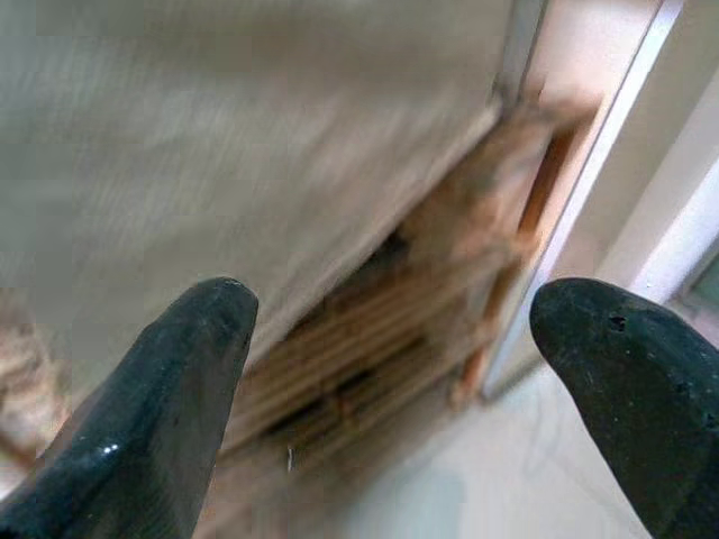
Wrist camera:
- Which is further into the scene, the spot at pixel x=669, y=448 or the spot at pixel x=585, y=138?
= spot at pixel x=585, y=138
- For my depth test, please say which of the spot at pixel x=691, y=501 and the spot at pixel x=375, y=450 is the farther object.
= spot at pixel x=375, y=450
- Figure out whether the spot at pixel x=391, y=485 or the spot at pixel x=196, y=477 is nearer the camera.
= spot at pixel x=196, y=477
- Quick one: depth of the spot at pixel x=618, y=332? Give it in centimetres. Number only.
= 7.3
